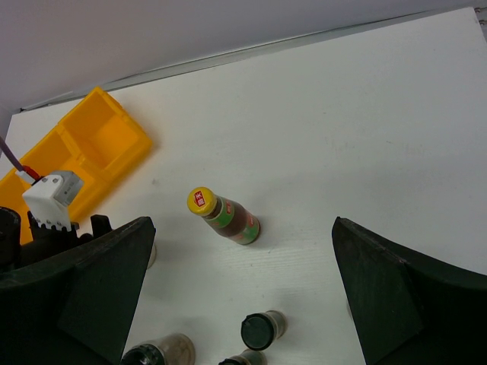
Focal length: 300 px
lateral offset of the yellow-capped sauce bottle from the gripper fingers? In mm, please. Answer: 20 millimeters to the left
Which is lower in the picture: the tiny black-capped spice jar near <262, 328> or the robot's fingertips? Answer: The tiny black-capped spice jar near <262, 328>
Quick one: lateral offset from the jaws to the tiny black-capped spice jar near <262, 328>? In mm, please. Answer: 26 millimeters to the right
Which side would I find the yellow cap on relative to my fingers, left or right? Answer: Left
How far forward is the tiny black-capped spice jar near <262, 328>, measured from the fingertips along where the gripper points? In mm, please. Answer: 18 millimeters
